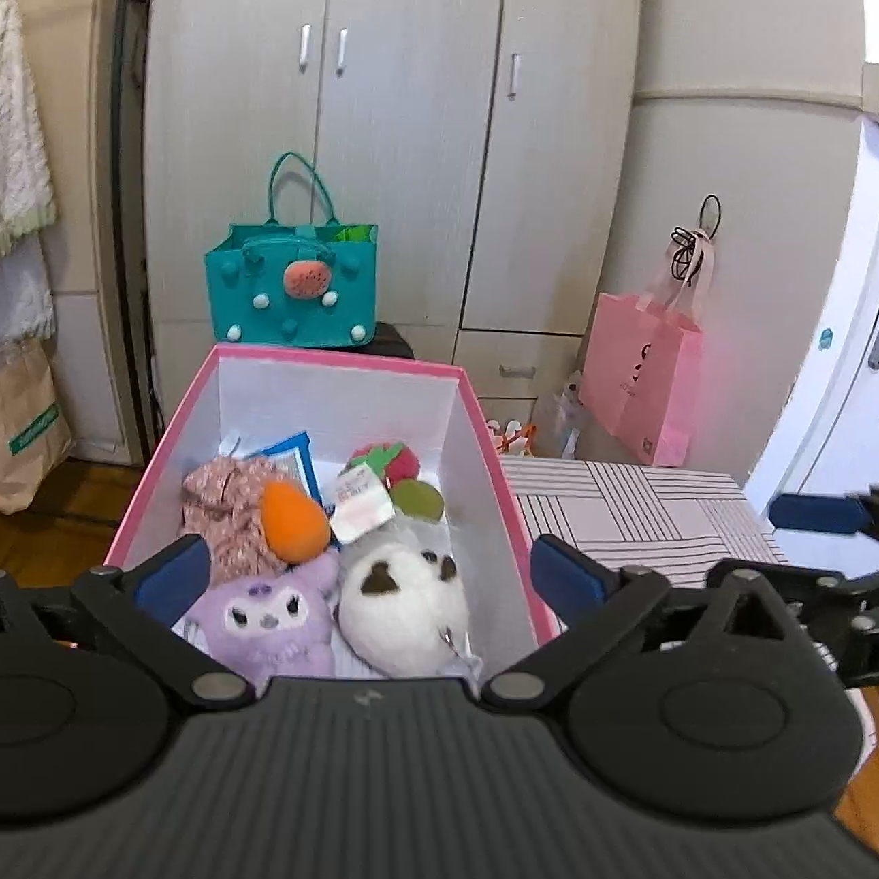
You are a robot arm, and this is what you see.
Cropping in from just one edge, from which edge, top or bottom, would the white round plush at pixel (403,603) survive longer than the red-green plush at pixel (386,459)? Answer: top
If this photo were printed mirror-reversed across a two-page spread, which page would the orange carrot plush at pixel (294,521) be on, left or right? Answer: right
